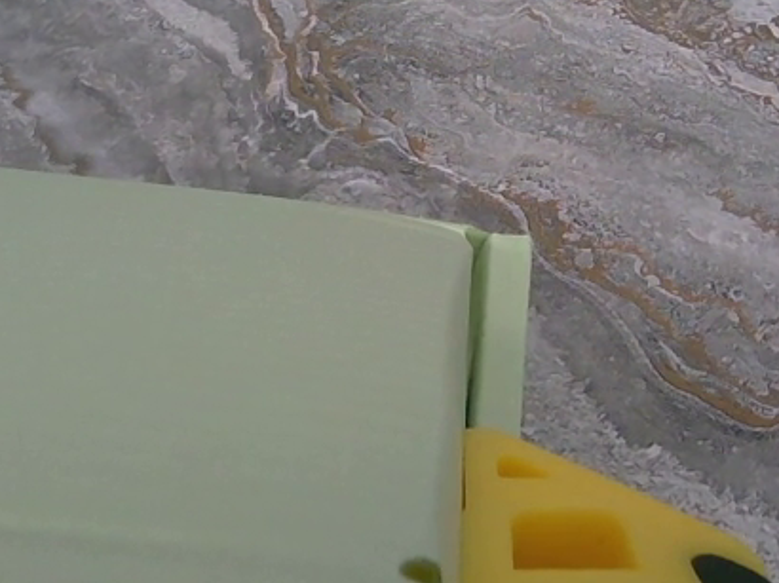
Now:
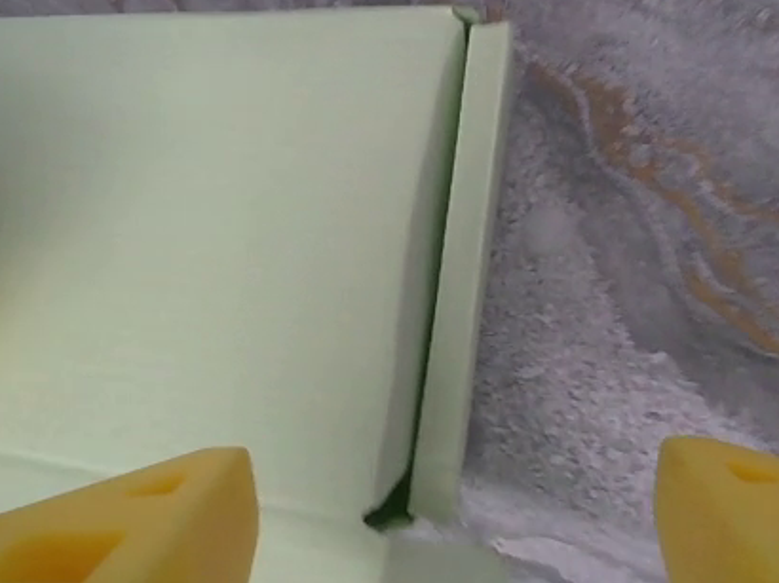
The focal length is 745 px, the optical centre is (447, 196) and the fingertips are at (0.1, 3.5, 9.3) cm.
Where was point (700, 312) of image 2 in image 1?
[680, 398]
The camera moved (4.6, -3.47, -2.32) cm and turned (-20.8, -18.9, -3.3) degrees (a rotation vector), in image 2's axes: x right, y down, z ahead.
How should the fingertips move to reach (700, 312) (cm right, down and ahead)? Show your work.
In image 1: (680, 398)
Lens distortion: small
Without the rotation = (680, 398) rotated by (20.8, 18.9, 3.3) degrees = (973, 154)
Shift in x = 973 - 700 = 273 px
Pixels from centre = 973 - 447 = 526 px
Depth = (focal length × move right - pixels from centre × move ahead) / shift = (745 × 4.6 - 526 × (-2.32)) / 273 = (3427 - (-1220.32)) / 273 = 4647.32 / 273 = 17.0 cm
Right of the camera = (x - centre x) × depth / focal length = (700 - 447) × 17.0 / 745 = 5.8 cm
Down from the camera = (y - centre y) × depth / focal length = (312 - 196) × 17.0 / 745 = 2.6 cm
From the fingertips = (right, down, depth) - fingertips = (5.8, 2.6, 17.0) - (0.1, 3.5, 9.3) = (5.7, -0.9, 7.7) cm
Would closing now pinch that exact spot? no
